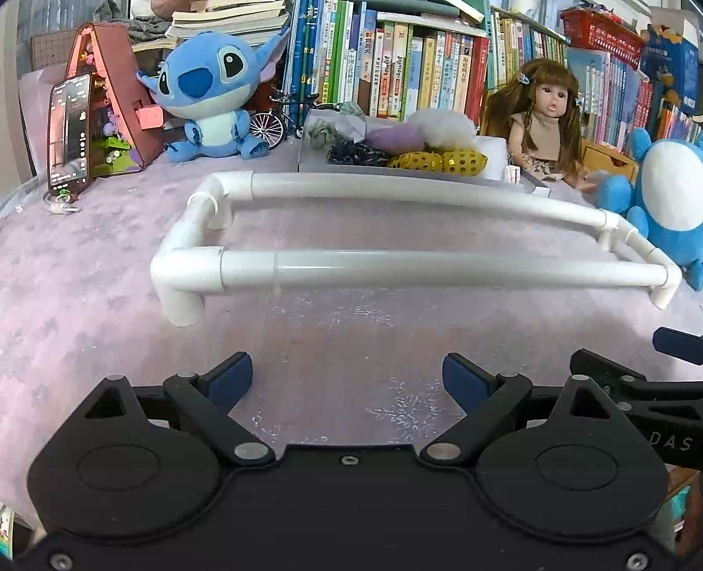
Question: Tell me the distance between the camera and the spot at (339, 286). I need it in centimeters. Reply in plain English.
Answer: The estimated depth of the spot at (339, 286) from the camera is 17.1 centimeters.

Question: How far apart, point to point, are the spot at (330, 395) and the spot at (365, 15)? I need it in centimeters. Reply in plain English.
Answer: Between the spot at (330, 395) and the spot at (365, 15), the distance is 57.0 centimeters.

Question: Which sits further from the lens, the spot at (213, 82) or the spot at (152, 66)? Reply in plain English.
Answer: Between the spot at (152, 66) and the spot at (213, 82), the greater distance from the camera belongs to the spot at (152, 66).

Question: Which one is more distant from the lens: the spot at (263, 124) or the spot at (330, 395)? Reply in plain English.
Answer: Of the two, the spot at (263, 124) and the spot at (330, 395), the farther is the spot at (263, 124).

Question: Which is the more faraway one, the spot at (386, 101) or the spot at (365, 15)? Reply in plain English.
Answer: When the spot at (386, 101) and the spot at (365, 15) are compared by camera distance, the farther is the spot at (386, 101).

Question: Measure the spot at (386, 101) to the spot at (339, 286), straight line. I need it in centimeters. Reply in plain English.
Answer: From the spot at (386, 101) to the spot at (339, 286) it is 49.1 centimeters.

